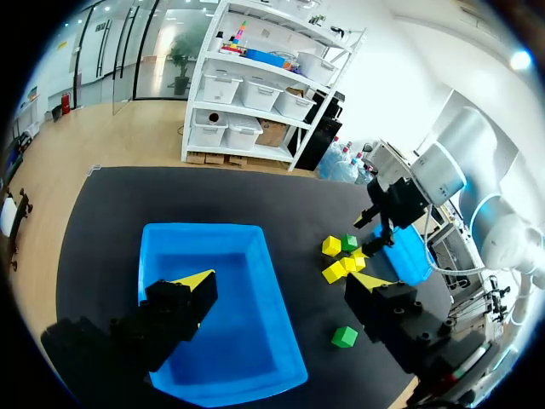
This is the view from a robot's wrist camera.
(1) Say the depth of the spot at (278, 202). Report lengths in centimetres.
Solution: About 41.9 cm.
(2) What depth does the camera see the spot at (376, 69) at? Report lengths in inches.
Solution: About 61.7 in.
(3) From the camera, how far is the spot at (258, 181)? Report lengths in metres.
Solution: About 0.444 m.
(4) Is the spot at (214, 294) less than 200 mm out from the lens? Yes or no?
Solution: Yes.
